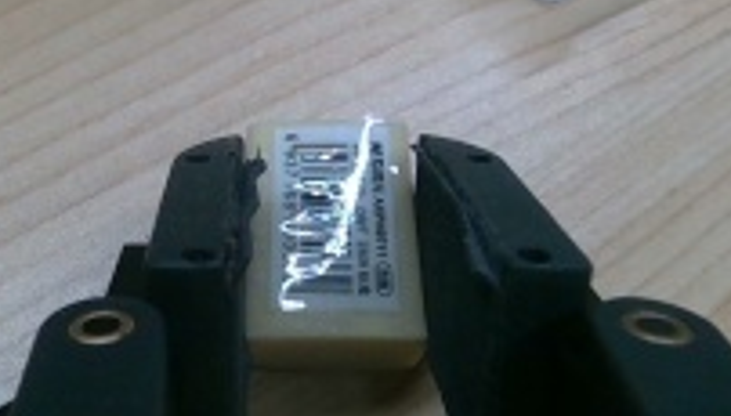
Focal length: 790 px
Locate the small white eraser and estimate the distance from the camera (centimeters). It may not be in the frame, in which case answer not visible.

[331, 244], 9 cm

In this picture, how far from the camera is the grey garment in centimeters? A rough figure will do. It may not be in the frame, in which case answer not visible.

not visible

